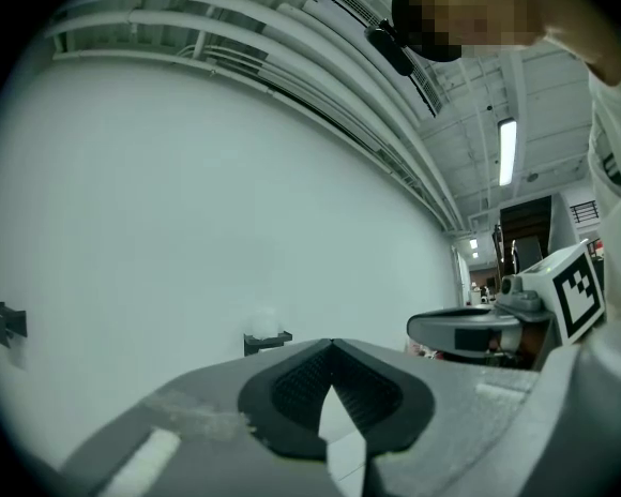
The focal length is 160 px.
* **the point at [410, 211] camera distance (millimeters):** 1645
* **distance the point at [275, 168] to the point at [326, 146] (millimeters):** 513
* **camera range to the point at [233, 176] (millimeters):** 672
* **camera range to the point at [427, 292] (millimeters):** 1546
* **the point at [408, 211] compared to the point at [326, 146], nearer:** point at [326, 146]
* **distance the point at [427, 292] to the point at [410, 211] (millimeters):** 975
